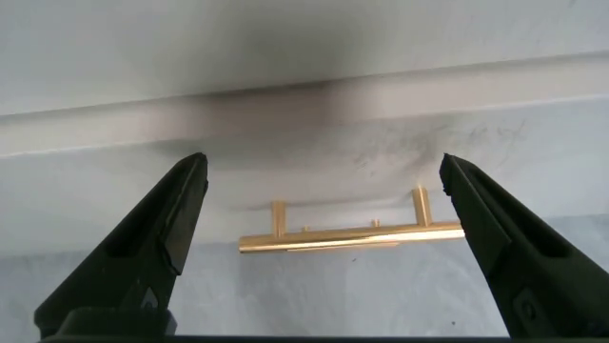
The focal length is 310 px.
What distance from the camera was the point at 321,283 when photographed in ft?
1.634

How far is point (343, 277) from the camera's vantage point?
1.684 ft

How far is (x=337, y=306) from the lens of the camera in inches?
19.47
